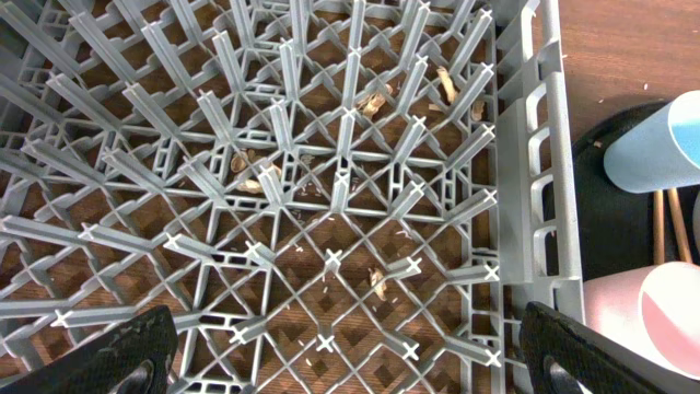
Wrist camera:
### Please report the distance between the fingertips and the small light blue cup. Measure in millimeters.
342 millimetres in a straight line.

